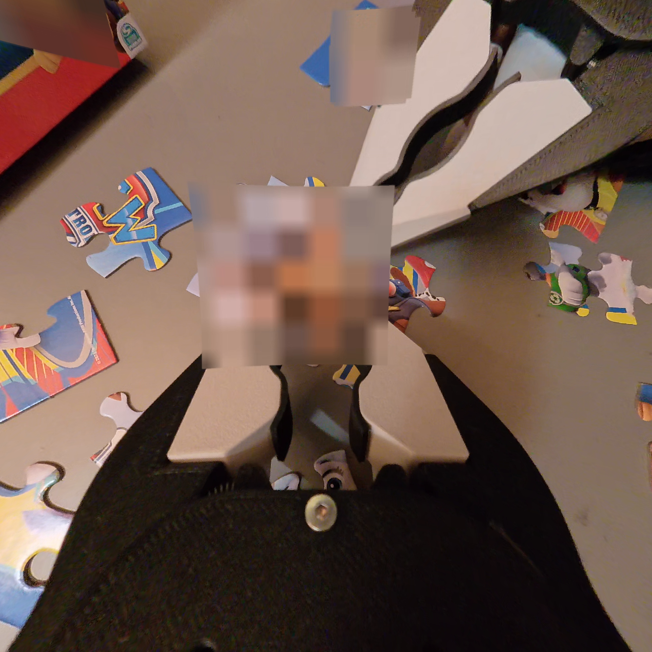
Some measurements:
How far is the point at (381, 396) from where the picture was taken in cm? Digits only. 7.9
Let me know the depth of the point at (88, 266). In cm, please. Digits only. 14.8
Distance, the point at (456, 48) to the point at (446, 257) in cm? Digits only. 9.5
What's the depth to the point at (592, 381) in cm? Digits only. 15.8
Find the distance between the point at (446, 257) and the camera. In cm, please. Digits only. 16.9
Checking: how far is the point at (592, 381) from the point at (88, 266) in cm? Digits only. 29.1
The point at (564, 14) is how far from the camera in cm? Digits only. 8.5
